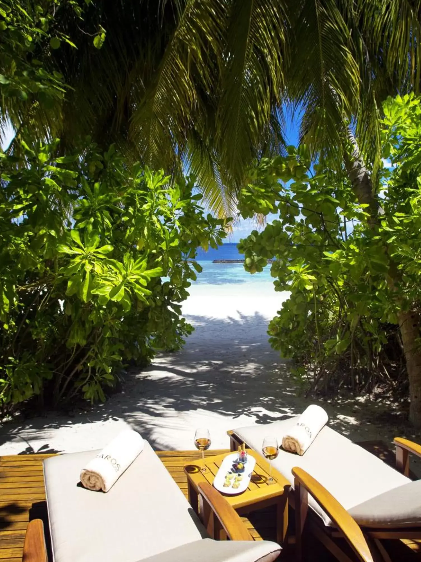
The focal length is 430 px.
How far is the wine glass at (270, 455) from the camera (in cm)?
252.1
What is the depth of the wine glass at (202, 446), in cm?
267.4
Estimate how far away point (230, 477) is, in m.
2.311
